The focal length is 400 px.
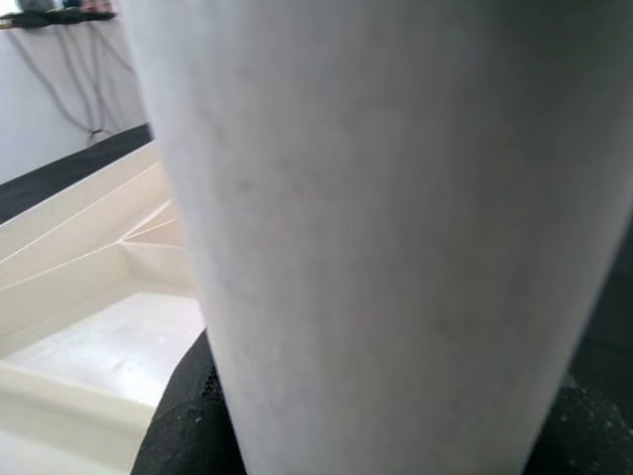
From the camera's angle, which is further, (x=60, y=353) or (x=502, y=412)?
(x=60, y=353)

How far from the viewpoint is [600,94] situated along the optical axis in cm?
3.9

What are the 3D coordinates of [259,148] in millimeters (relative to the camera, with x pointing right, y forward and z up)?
(-6, 42, 9)

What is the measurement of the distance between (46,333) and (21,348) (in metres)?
0.013

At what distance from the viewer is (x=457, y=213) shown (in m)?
0.043

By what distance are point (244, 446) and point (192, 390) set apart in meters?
0.012

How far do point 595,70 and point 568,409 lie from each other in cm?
5.1

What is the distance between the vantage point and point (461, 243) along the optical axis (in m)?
0.045

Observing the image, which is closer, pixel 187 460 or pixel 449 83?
pixel 449 83

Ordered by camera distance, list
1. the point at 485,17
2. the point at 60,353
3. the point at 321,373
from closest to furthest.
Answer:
the point at 485,17, the point at 321,373, the point at 60,353

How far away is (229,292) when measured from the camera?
0.054 meters

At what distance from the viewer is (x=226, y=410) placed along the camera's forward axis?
6.4 centimetres

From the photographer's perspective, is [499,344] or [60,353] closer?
[499,344]

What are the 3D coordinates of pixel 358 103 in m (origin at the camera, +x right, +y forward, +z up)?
(0.004, 0.039, 0.013)

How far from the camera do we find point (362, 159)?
0.041 metres

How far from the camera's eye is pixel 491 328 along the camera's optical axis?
0.050m

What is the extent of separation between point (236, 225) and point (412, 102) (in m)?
0.024

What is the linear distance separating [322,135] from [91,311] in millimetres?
247

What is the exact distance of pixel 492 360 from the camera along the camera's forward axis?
53 millimetres

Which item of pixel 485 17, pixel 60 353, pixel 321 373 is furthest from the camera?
pixel 60 353

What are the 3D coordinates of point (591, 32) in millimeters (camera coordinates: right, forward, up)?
(24, 36, 18)

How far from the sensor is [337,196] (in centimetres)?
4.3
